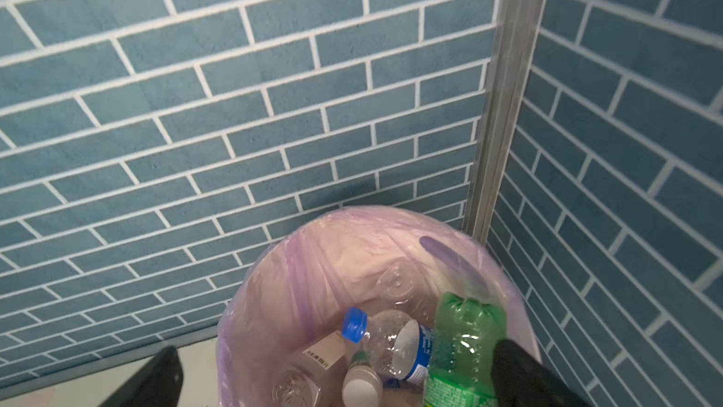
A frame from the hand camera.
To make more packing room between the gripper and the blue-capped bottle at 391,343, which direction should the blue-capped bottle at 391,343 be pushed, as seen from the camera, right or left?
right
Suppose a grasp at the current spot misses the green bottle at 459,375. Seen from the camera, which side of the empty grasp is the green bottle at 459,375 on, left or right?
right
